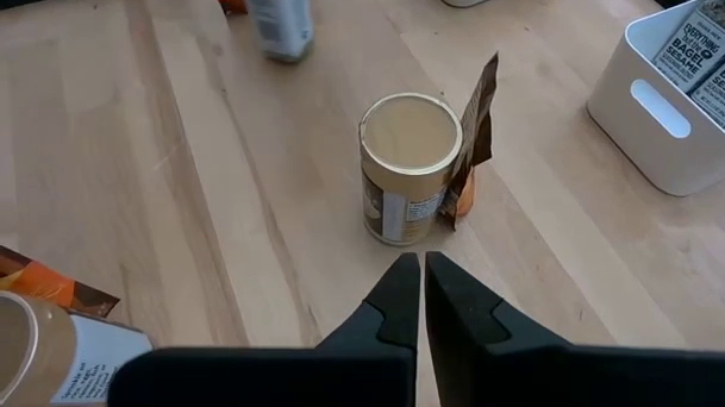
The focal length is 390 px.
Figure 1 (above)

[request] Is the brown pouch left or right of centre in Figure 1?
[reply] right
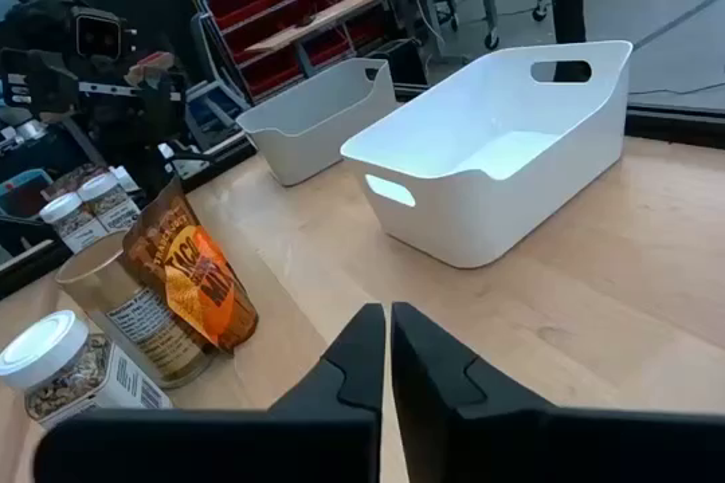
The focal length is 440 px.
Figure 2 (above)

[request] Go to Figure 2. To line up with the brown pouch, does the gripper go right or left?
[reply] left
